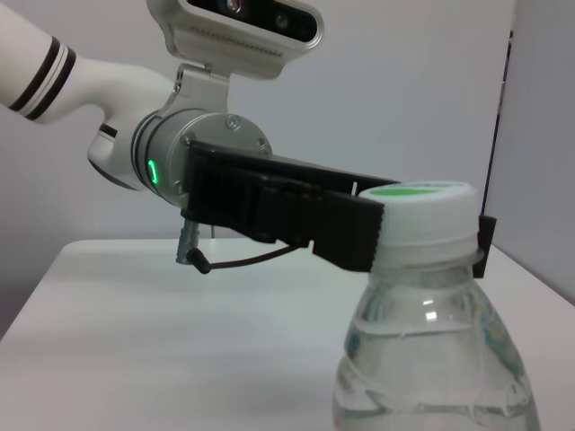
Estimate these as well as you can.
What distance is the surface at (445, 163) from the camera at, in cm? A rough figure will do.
Around 78 cm.
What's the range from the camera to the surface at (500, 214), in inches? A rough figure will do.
About 31 in.
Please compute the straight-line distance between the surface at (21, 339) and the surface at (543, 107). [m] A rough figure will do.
0.63 m
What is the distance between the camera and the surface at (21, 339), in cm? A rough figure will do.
Looks like 50 cm.
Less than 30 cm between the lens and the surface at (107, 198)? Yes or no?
no
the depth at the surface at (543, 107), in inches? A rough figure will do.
Somewhere near 27 in.
